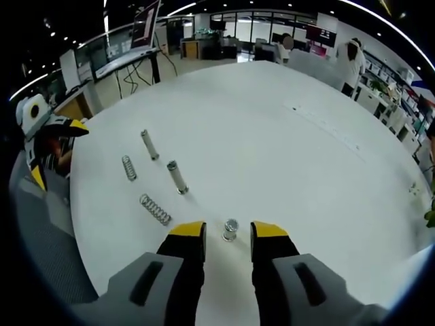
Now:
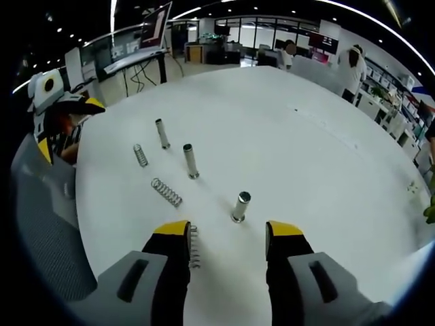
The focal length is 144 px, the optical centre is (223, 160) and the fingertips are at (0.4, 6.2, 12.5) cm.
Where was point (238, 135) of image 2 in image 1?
[232, 141]
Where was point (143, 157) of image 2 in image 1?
[132, 170]
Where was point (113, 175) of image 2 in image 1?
[104, 189]
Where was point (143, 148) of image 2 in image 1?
[131, 159]
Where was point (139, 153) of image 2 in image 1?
[128, 166]
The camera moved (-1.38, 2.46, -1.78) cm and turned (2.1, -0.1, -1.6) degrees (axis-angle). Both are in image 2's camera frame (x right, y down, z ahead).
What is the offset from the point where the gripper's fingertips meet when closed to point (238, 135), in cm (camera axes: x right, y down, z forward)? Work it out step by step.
In image 1: (232, 141)
Lens distortion: small
Corrected for the turn = (232, 141) rotated by (-2.1, 0.1, 1.6) degrees = (233, 147)
Disparity in y = 147 - 135 = 12 px
Pixels from centre = 147 - 160 = -13 px
Depth = (focal length * move down - pixels from centre * move ahead) / disparity = (144 * 2.46 - (-13) * (-1.78)) / 12 = (354.24 - 23.14) / 12 = 331.1 / 12 = 27.6 cm
Right of the camera ≈ 3.1 cm
Down from the camera ≈ -4.8 cm
Offset = (right, down, depth) - fingertips = (3.1, -4.8, 27.6) - (0.4, 6.2, 12.5) = (2.7, -11.0, 15.1) cm
Between the fingers? no
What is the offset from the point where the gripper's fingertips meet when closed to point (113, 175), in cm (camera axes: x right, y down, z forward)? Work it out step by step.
In image 1: (104, 189)
Lens distortion: too large to triangulate
Estimated depth ≈ 20.2 cm
Right of the camera ≈ -19.5 cm
Down from the camera ≈ 2.7 cm
Offset = (right, down, depth) - fingertips = (-19.5, 2.7, 20.2) - (0.4, 6.2, 12.5) = (-19.9, -3.5, 7.7) cm
Between the fingers? no
